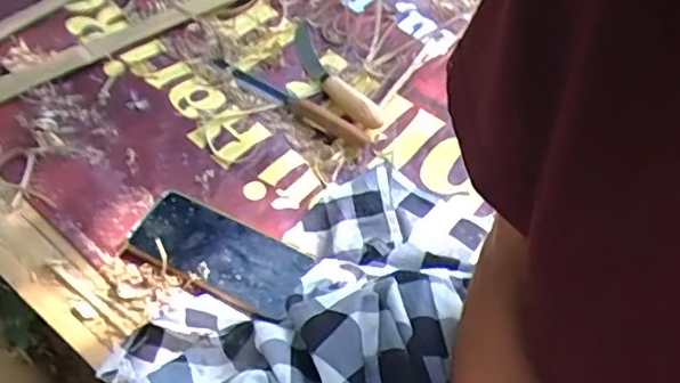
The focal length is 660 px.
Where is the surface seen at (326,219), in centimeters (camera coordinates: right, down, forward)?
(-1.3, 2.8, 65.7)

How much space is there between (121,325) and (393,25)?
1.594ft

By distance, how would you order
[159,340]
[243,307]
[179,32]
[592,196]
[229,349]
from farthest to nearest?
[179,32], [243,307], [159,340], [229,349], [592,196]

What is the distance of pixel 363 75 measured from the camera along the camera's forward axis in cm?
78.6

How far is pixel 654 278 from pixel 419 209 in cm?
41.2

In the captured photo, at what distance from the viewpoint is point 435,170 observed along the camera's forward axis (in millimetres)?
712

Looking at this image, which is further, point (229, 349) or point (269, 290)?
point (269, 290)

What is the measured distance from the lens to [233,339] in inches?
17.93

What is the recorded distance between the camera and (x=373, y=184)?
2.131 feet

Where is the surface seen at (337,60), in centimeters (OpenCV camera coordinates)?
(-0.3, -15.8, 80.3)

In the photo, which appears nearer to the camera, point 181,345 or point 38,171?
point 181,345

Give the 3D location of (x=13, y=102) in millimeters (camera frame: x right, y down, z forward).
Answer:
(-359, -98, 727)

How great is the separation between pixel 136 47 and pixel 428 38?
356mm

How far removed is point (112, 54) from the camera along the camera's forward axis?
787 millimetres

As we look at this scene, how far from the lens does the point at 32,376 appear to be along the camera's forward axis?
822 mm

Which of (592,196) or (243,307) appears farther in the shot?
(243,307)

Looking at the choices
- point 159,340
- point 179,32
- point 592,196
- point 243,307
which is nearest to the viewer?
point 592,196

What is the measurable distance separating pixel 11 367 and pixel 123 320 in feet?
1.048

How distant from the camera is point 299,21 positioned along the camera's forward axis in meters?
0.850

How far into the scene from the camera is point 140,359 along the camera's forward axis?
534 mm

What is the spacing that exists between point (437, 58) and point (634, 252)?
0.577m

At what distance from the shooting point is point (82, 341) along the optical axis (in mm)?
575

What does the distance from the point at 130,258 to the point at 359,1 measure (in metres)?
0.443
